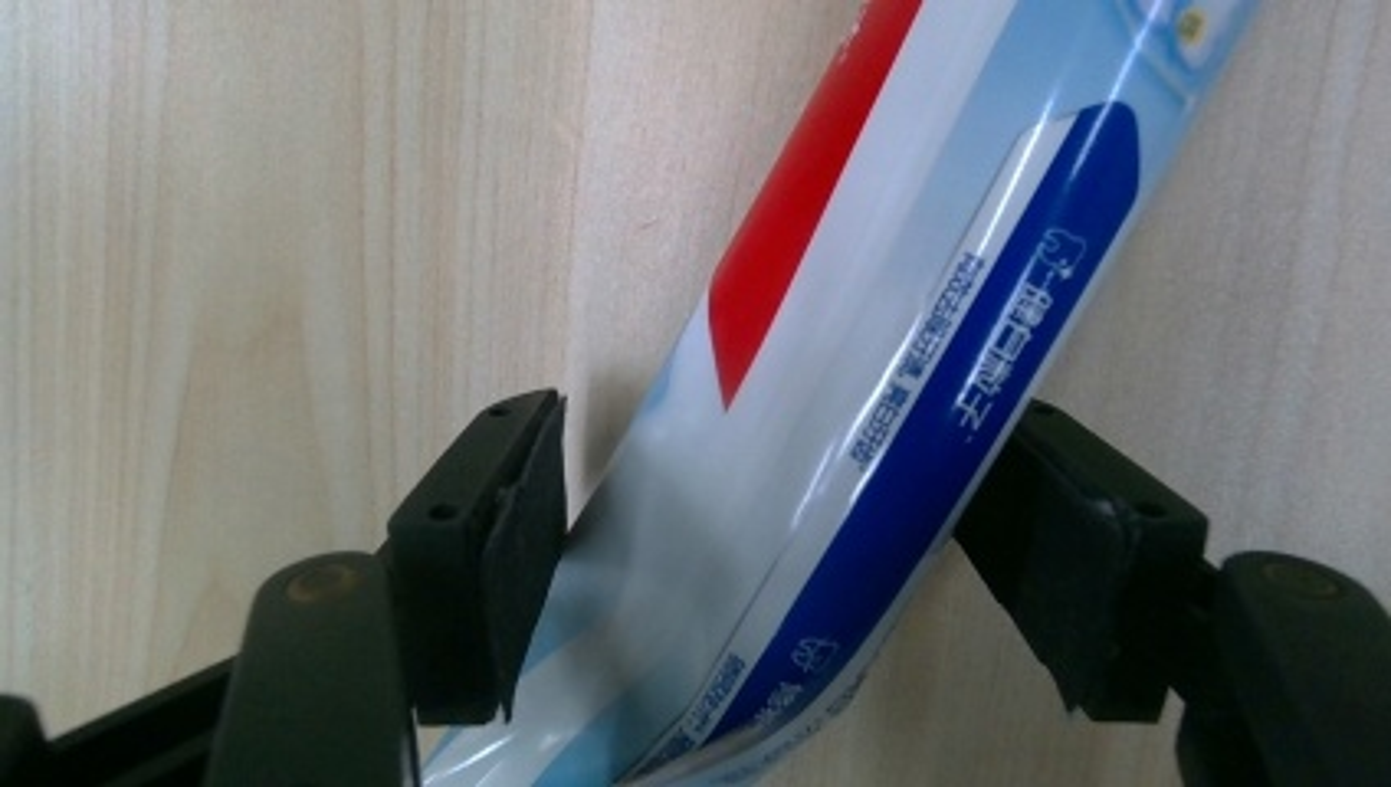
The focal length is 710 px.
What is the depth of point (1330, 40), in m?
0.096
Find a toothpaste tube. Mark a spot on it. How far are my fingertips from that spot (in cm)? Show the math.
Where the fingertips would meet: at (756, 441), depth ≈ 11.4 cm
Toothpaste tube: at (982, 142), depth ≈ 7.2 cm
Forward = object depth - fingertip depth = 7.2 - 11.4 = -4.2 cm
Right of the fingertips ≈ 1.9 cm
Down from the fingertips ≈ -3.3 cm
Total distance = sqrt(forward^2 + right^2 + down^2) = sqrt((-4.2)^2 + 1.9^2 + (-3.3)^2) = 5.7 cm
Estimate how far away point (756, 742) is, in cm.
7.2
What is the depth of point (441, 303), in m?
0.120
